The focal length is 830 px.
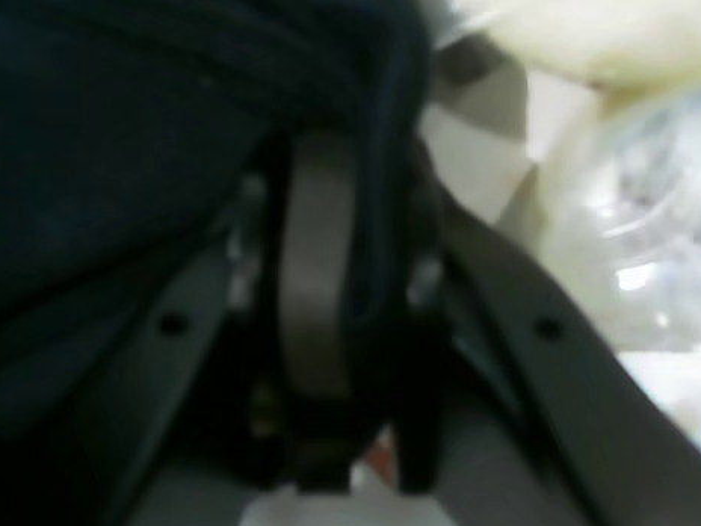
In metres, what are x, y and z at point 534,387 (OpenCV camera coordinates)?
(0.016, 0.011, 0.074)

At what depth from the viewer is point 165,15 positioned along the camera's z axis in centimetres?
11.9

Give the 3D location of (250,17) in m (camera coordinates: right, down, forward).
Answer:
(-0.014, -0.034, 0.116)

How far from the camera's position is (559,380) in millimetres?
75

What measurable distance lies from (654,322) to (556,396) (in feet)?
0.189

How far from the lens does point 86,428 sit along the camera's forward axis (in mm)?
71

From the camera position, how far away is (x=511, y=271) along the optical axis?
3.59 inches

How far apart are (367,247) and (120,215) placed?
0.046 m

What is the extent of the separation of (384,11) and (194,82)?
0.031 metres

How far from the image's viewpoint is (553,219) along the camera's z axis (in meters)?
0.121

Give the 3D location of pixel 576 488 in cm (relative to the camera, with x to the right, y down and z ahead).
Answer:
(1.8, 1.8, 6.5)

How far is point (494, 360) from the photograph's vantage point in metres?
0.081

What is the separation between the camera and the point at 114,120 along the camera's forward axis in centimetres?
12.2

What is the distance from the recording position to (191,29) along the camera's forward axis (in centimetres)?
11.8

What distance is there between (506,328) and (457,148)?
1.72 inches

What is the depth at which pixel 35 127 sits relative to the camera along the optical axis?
124 millimetres

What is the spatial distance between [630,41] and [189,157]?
0.064 m
